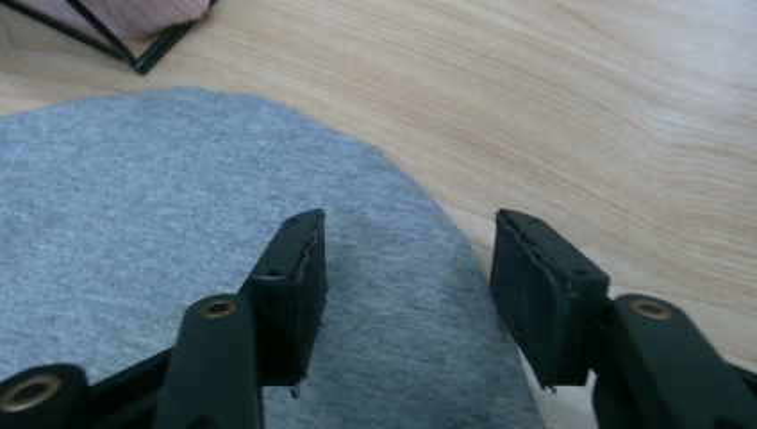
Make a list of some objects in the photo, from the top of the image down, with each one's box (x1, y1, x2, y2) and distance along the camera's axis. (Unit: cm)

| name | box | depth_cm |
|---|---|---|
| black wire basket | [0, 0, 195, 75] | 13.6 |
| gray cloth | [0, 89, 541, 429] | 12.0 |

